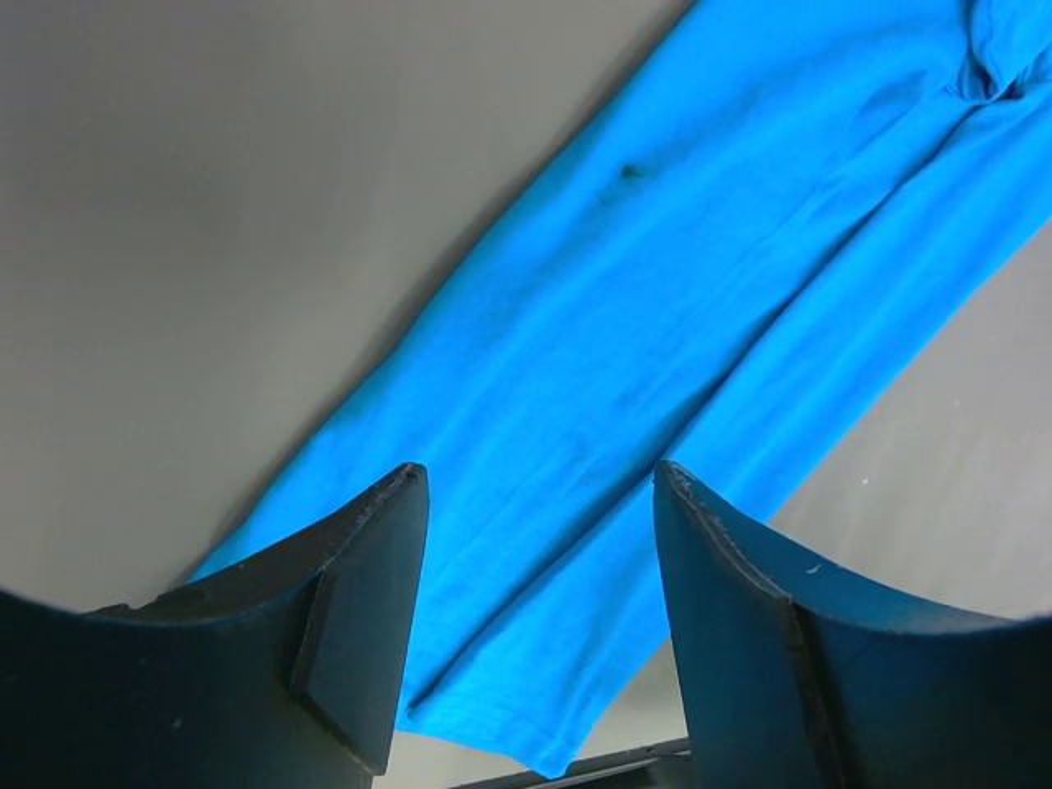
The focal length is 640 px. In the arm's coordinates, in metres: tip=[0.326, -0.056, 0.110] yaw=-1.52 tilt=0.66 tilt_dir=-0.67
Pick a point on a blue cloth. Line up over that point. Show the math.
Blue cloth: at (717, 275)
Spot straight below the gripper: (422, 362)
Error right in the image ≈ 0.127 m
Error up in the image ≈ 0.018 m
Image right, in the arm's axes = (cos(yaw), sin(yaw)) = (cos(-1.52), sin(-1.52)) = (0.051, -0.999)
Image up, in the arm's axes = (-sin(yaw), cos(yaw)) = (0.999, 0.051)
Move = error right × image right + error up × image up = 0.127 × (0.051, -0.999) + 0.018 × (0.999, 0.051) = (0.024, -0.126) m
Target = tip + move = (0.326, -0.056) + (0.024, -0.126) = (0.350, -0.182) m
Distance to move = √(0.024² + (-0.126)²) = 0.128 m
Lined up before the move (within 0.02 m)? 0.128 ≥ 0.02, so no
